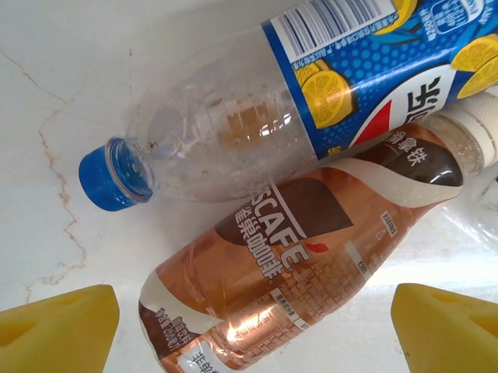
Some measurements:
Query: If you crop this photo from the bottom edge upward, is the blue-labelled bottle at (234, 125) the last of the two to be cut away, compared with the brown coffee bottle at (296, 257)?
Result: yes
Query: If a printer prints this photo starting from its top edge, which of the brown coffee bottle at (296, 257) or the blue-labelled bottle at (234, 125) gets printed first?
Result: the blue-labelled bottle
